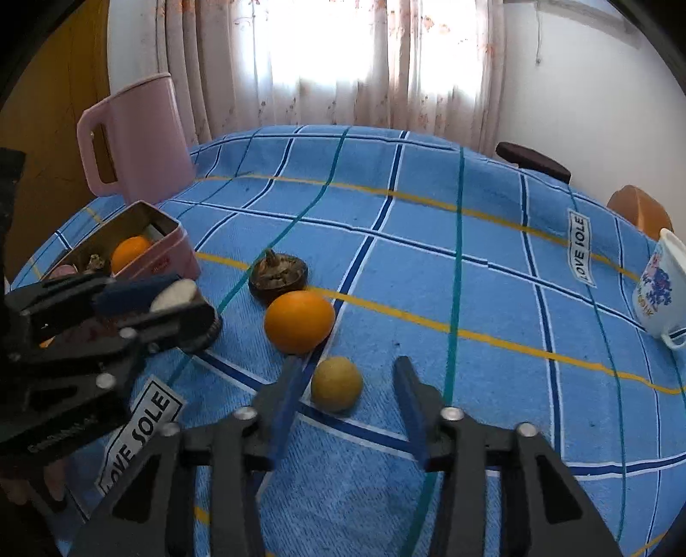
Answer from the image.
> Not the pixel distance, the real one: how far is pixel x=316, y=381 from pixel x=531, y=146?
around 250.3cm
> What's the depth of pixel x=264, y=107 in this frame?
around 80.3cm
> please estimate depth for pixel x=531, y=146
around 154.6cm
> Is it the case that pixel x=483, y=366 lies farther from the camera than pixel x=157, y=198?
no
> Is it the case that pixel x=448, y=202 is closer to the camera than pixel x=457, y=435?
no
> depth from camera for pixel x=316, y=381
around 12.1cm
